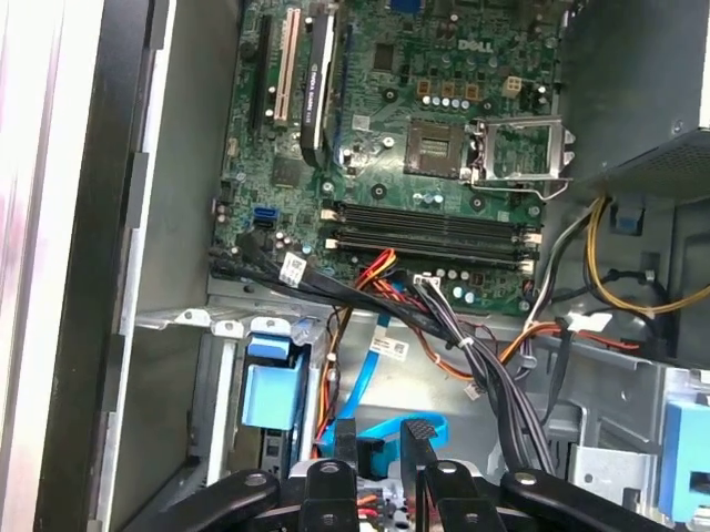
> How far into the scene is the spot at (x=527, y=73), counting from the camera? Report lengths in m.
The depth is 0.336 m.
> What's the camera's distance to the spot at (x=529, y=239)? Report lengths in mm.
Somewhere near 315 mm.
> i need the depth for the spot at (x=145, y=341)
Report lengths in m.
0.249 m.
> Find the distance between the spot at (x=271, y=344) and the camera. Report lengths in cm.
18.9 cm, roughly.
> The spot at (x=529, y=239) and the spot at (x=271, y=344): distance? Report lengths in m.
I'd say 0.212 m.
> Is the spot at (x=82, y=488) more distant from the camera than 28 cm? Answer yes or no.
no
